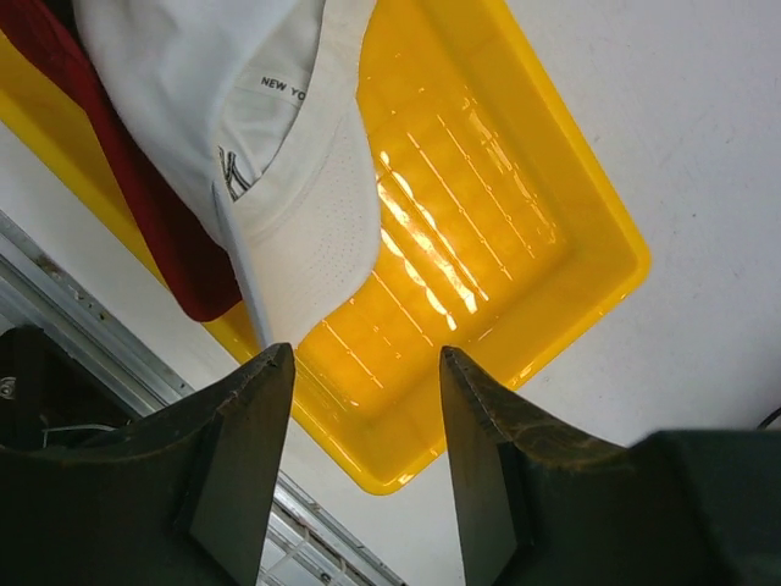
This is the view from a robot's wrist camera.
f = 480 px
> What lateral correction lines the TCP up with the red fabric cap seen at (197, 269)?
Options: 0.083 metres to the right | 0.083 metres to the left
0.083 metres to the left
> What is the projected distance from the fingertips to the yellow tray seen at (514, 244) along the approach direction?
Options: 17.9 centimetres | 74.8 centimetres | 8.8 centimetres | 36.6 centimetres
17.9 centimetres
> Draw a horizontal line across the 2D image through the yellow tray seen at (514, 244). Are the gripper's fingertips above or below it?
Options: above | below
below
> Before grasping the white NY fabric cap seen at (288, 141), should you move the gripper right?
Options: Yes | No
No
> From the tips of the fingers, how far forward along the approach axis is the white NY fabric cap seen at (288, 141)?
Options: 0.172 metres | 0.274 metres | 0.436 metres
0.172 metres
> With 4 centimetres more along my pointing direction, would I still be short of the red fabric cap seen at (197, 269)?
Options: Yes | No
Yes
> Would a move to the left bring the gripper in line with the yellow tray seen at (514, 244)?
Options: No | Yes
No
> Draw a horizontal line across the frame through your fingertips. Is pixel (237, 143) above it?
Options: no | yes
yes
